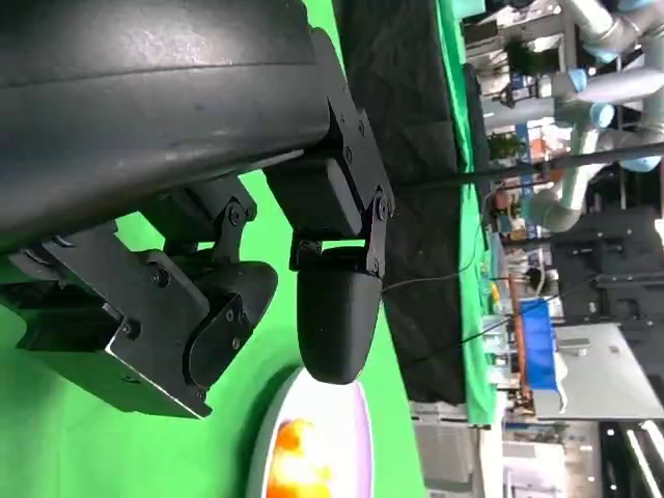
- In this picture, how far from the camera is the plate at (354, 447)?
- Roughly 39.5 centimeters from the viewpoint.
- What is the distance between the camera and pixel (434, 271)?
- I'd say 99.0 centimeters.
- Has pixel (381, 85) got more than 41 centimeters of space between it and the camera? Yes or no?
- Yes.
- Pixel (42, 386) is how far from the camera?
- Maybe 15.5 centimeters.
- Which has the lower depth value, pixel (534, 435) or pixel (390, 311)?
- Going with pixel (390, 311).
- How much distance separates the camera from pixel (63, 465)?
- 15.9 centimeters from the camera.
